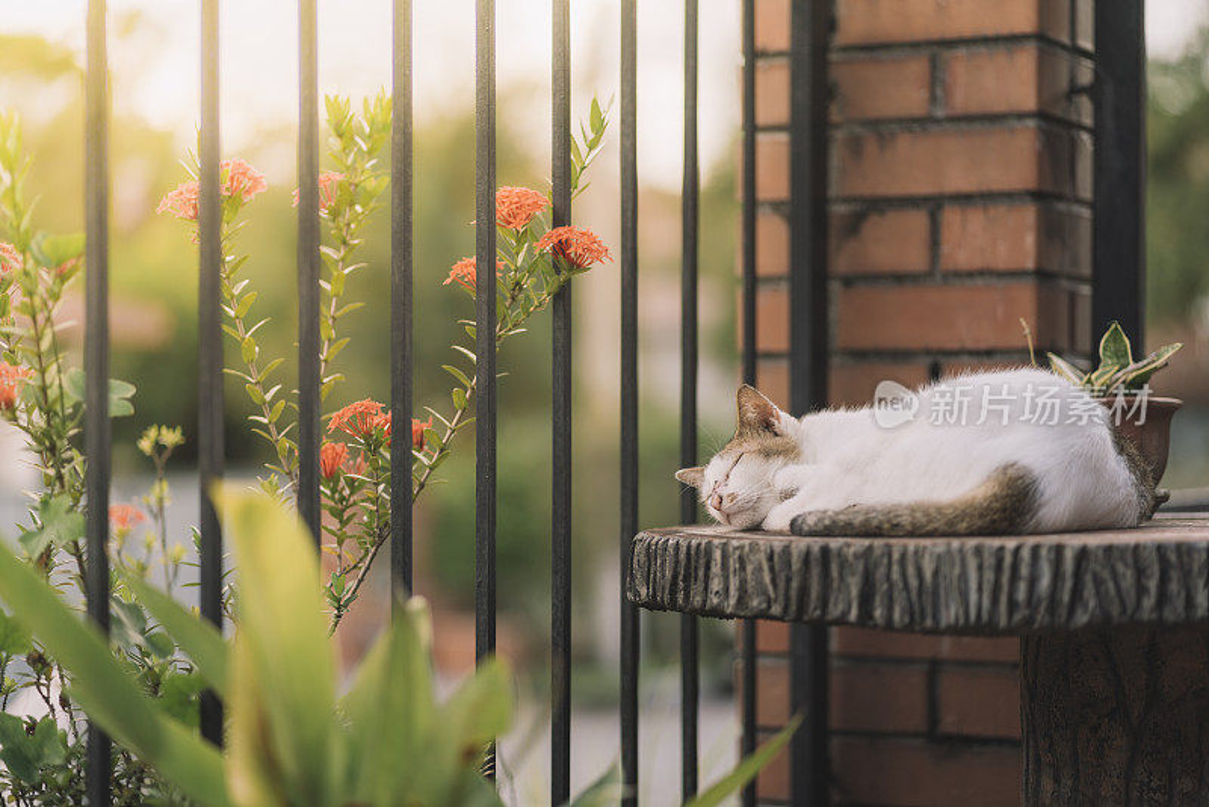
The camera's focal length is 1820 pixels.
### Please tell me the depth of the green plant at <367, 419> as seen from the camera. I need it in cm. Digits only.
163

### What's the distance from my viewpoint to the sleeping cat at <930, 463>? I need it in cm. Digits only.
143

